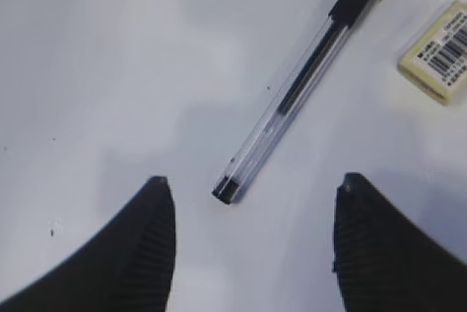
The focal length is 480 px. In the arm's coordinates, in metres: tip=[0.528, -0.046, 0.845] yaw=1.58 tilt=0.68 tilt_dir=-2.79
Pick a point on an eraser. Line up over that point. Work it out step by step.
Eraser: at (451, 50)
Going straight down, the gripper lands at: (292, 188)
Error right in the image ≈ 0.058 m
Error up in the image ≈ 0.047 m
Image right, in the arm's axes = (cos(yaw), sin(yaw)) = (cos(1.58), sin(1.58)) = (-0.009, 1.000)
Image up, in the arm's axes = (-sin(yaw), cos(yaw)) = (-1.000, -0.009)
Move = error right * image right + error up * image up = 0.058 * (-0.009, 1.000) + 0.047 * (-1.000, -0.009) = (-0.048, 0.058) m
Target = tip + move = (0.528, -0.046) + (-0.048, 0.058) = (0.480, 0.012) m
Distance to move = sqrt((-0.048)^2 + 0.058^2) = 0.075 m
Lined up before the move (within 0.02 m)? 0.075 >= 0.02, so no
